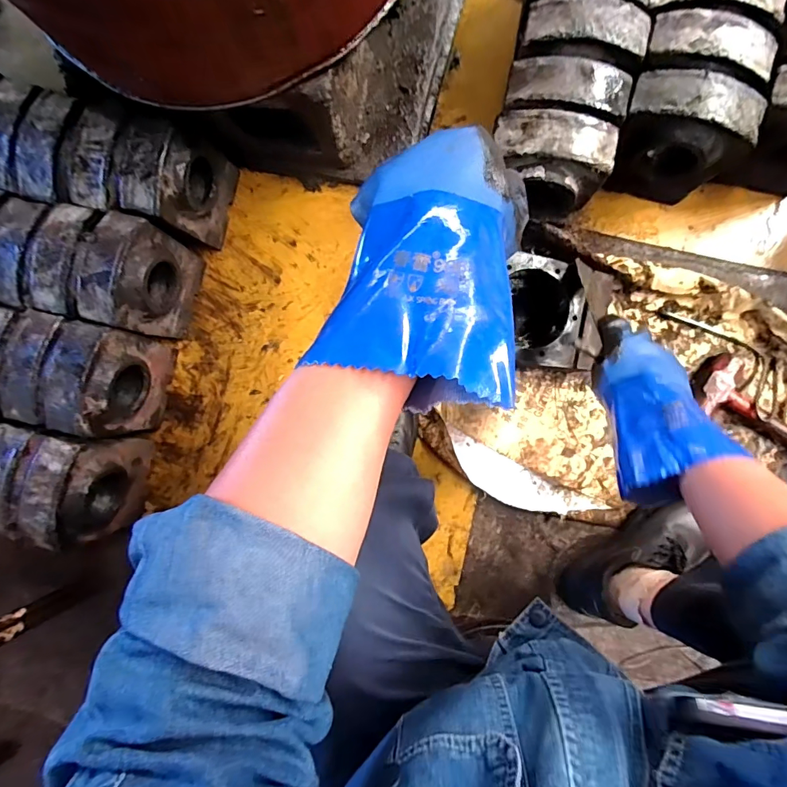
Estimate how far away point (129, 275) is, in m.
0.645
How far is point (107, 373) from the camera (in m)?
0.663
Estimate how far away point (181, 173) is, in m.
0.620
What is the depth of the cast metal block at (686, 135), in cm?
62.8
